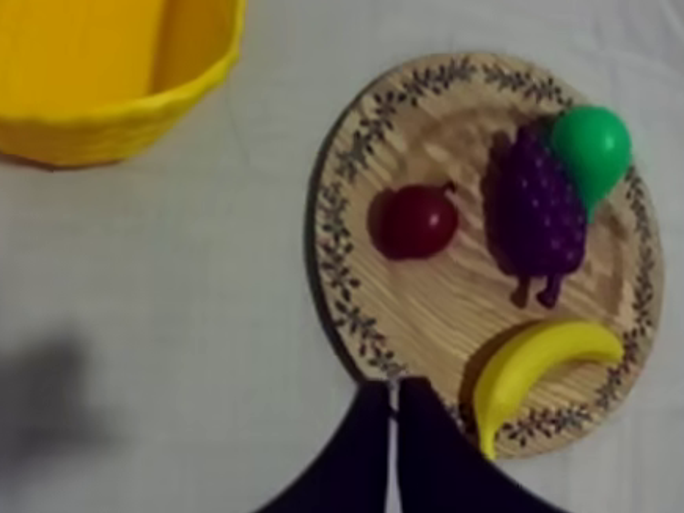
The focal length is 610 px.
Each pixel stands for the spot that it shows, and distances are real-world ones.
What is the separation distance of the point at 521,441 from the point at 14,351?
0.356 metres

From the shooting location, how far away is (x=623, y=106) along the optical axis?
541 mm

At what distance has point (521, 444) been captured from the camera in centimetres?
42.4

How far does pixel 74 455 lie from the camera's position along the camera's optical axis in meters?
0.336

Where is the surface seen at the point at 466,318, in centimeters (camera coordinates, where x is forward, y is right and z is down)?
(43.9, 9.1, 4.6)

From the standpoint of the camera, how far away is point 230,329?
1.264 feet

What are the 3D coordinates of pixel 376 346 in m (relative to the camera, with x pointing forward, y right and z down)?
(0.404, 0.023, 0.060)

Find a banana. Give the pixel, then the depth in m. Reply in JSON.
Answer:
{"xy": [510, 369], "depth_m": 0.403}

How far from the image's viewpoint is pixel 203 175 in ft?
1.301

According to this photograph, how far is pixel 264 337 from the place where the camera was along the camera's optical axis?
39.2 centimetres

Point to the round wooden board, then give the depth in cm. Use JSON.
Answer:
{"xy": [442, 323], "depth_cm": 43.3}

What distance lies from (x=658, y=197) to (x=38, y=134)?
1.743ft

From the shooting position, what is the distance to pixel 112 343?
358 mm

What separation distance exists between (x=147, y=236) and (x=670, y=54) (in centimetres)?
58.0

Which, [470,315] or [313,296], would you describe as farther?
[470,315]

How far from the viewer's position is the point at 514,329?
1.483 feet

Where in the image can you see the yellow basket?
(73, 101)

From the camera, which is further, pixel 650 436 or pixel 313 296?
pixel 650 436

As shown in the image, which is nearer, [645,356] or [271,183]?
[271,183]

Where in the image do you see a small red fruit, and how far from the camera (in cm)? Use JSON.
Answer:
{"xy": [414, 221], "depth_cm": 39.3}

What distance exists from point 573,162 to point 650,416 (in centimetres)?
24.5

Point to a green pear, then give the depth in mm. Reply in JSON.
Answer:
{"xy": [587, 143], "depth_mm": 433}
